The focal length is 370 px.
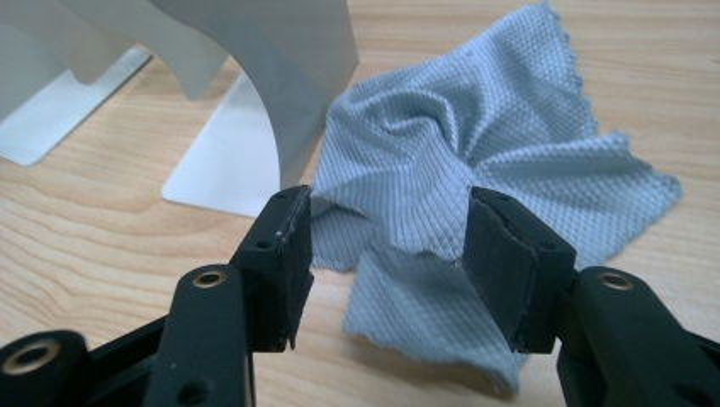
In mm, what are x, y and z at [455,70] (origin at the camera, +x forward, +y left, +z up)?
(196, -51, 71)

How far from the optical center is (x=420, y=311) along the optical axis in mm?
146

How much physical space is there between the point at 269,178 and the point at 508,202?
15.1 cm

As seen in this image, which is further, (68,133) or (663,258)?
(68,133)

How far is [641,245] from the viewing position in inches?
5.98

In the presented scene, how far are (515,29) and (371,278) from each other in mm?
160

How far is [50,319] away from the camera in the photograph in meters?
0.189

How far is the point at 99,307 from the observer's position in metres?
0.187

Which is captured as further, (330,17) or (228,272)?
(330,17)

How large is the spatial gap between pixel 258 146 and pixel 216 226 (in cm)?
5.8

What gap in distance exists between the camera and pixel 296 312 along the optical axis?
85 mm

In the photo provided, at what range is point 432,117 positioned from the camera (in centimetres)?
17.7

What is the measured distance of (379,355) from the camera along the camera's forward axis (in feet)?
0.485

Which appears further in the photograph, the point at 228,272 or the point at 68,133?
the point at 68,133

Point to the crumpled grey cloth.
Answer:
[459,153]

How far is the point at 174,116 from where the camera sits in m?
0.268

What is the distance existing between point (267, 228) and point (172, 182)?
175mm

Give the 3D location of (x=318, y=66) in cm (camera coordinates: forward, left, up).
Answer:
(21.2, 2.4, 7.9)
